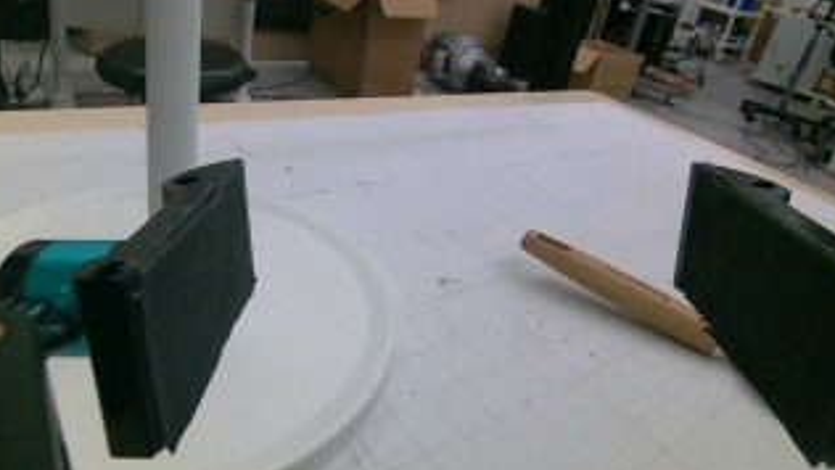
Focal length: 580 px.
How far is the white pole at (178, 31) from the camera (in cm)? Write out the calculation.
Physical size ≈ 1.8 cm
Edge pixels: (146, 31), (199, 31)
Size in pixels = 199 - 146 = 53 px
Distance from the camera = focal length * physical size / size in pixels = 580 * 1.8 / 53 = 19.7 cm
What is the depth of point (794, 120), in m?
3.329
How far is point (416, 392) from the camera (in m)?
0.255
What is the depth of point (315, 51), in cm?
270.8
